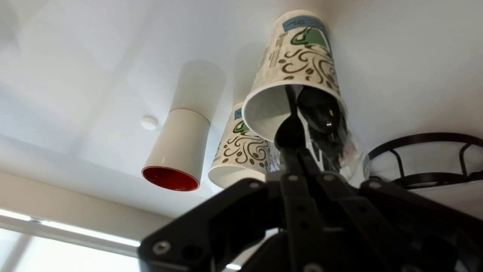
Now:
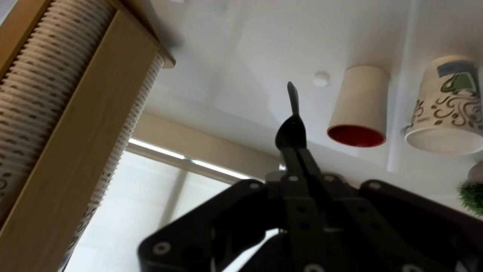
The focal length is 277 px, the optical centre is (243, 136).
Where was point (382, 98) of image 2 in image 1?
[195, 140]
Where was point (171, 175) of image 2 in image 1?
[8, 242]
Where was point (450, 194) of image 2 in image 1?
hidden
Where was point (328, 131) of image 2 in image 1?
[143, 172]
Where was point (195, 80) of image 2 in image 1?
[21, 121]
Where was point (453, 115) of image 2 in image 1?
[238, 153]
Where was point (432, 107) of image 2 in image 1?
[224, 147]
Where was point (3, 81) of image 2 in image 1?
out of view
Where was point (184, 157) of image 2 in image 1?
[30, 218]
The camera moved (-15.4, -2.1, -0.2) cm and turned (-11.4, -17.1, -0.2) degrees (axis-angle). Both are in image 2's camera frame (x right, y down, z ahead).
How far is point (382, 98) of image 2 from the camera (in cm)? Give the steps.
Same point in image 1: (195, 140)
Lens distortion: small
With the camera's turn undone = (195, 140) rotated by (11.4, 17.1, 0.2) degrees = (279, 84)
Disparity in x = 279 − 382 = -103 px
Pixels from centre = 279 − 243 = 36 px
Depth = (focal length × move right − pixels from centre × move ahead) ÷ disparity = (277 × (-15.4) − 36 × (-0.2)) ÷ (-103) = (-4265.8 − (-7.2)) ÷ (-103) = -4258.6 ÷ (-103) = 41.3 cm
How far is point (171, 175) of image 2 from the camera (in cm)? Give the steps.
Same point in image 1: (8, 242)
Lens distortion: small
With the camera's turn undone = (8, 242) rotated by (11.4, 17.1, 0.2) degrees = (131, 170)
Disparity in x = 131 − 171 = -40 px
Pixels from centre = 131 − 243 = -112 px
Depth = (focal length × move right − pixels from centre × move ahead) ÷ disparity = (277 × (-15.4) − (-112) × (-0.2)) ÷ (-40) = (-4265.8 − 22.4) ÷ (-40) = -4288.2 ÷ (-40) = 107.2 cm
